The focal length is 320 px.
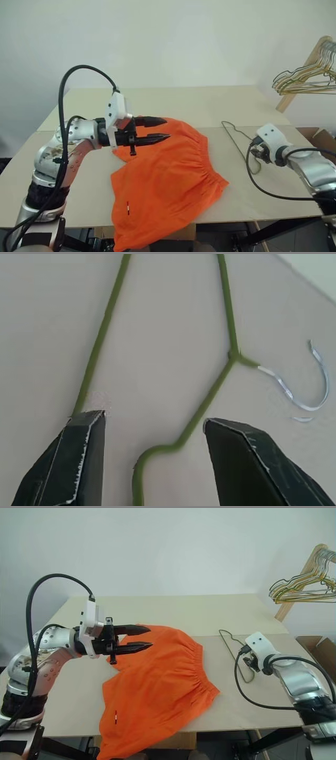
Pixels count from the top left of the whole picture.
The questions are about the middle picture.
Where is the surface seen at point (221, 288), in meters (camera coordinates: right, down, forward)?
(0.038, -0.064, 0.237)

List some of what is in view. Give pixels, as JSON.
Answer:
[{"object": "thin green wire hanger", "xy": [107, 315]}]

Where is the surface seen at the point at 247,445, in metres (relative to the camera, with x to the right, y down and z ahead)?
(0.018, 0.015, 0.075)

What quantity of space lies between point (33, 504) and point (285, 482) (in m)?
0.050

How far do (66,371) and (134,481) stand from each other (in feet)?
0.211

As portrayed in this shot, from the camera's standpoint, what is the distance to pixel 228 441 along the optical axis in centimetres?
8.5

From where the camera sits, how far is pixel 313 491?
6.5 centimetres

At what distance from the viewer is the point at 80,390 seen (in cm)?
15.6

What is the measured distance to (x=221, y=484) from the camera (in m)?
0.089

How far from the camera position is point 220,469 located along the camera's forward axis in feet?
0.295

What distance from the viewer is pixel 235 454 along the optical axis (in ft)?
0.263

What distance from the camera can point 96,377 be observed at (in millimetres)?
163

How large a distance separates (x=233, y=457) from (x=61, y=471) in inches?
1.67

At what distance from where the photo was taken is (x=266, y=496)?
0.066 m
